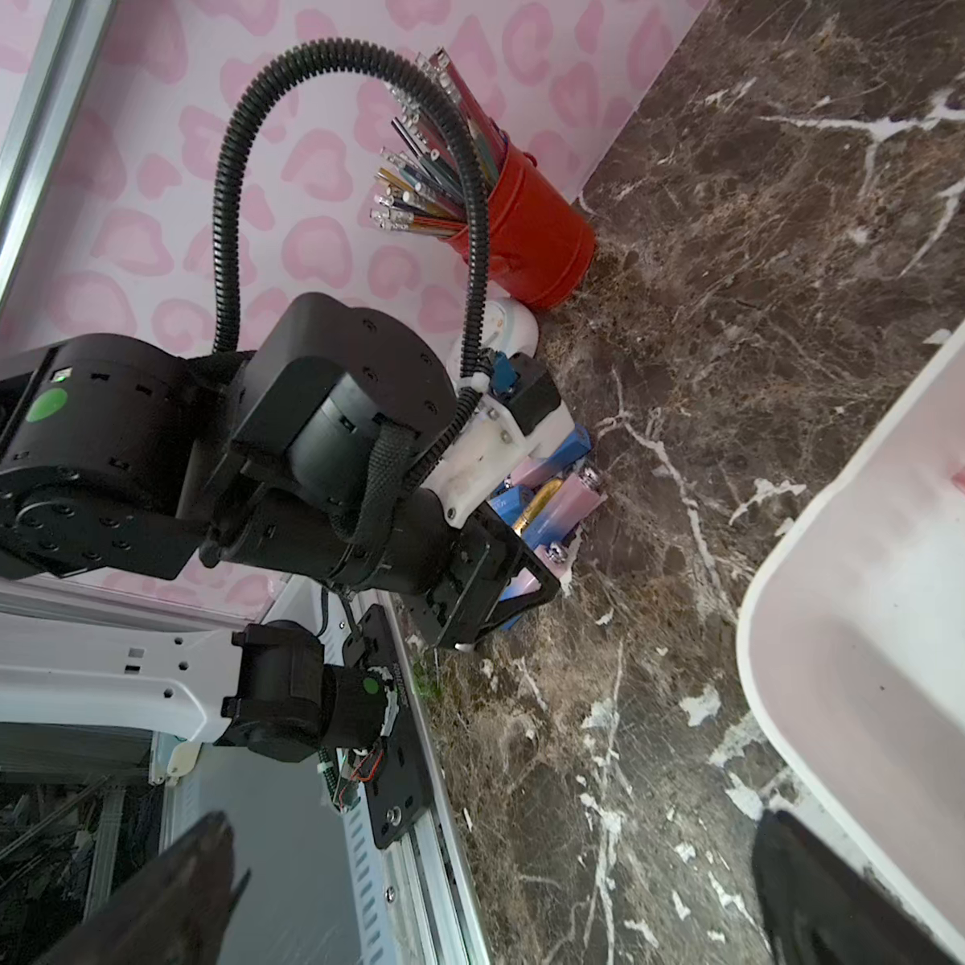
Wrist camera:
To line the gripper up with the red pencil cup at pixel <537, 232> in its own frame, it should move 3.5 cm right and 6.0 cm up.
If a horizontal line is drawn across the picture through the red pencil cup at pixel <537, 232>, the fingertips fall below it.
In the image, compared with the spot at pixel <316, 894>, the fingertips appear higher.
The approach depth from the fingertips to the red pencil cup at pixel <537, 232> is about 43.8 cm.
